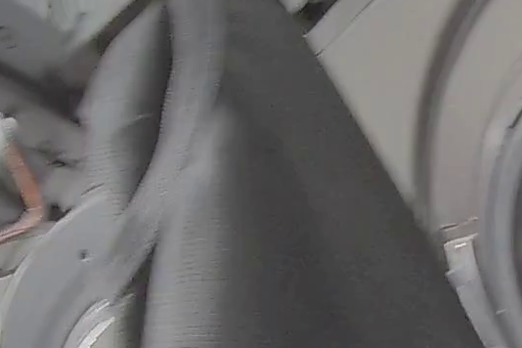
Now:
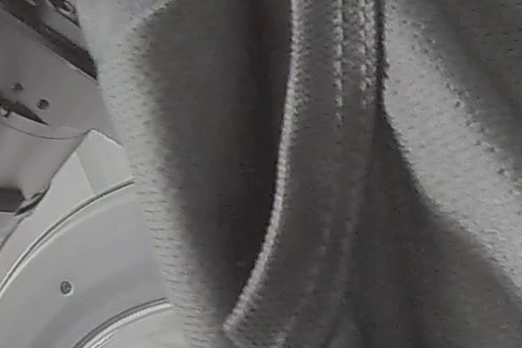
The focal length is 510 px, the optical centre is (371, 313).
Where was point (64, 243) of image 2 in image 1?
[82, 220]
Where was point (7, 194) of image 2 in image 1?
[53, 209]
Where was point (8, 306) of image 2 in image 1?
[36, 268]
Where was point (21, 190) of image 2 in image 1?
[60, 206]
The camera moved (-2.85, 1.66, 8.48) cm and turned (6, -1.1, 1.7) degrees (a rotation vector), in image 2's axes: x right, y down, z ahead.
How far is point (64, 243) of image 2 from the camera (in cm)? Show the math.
In image 1: (82, 220)
Lens distortion: too large to triangulate
Depth ≈ 29.0 cm
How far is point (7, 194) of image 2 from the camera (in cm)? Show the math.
In image 1: (53, 209)
Lens distortion: too large to triangulate
Depth ≈ 13.7 cm
